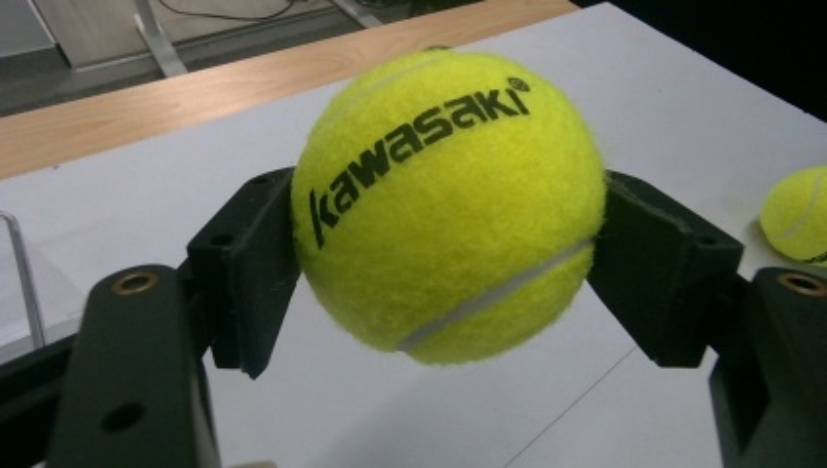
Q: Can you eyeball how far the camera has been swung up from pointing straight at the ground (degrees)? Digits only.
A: 38
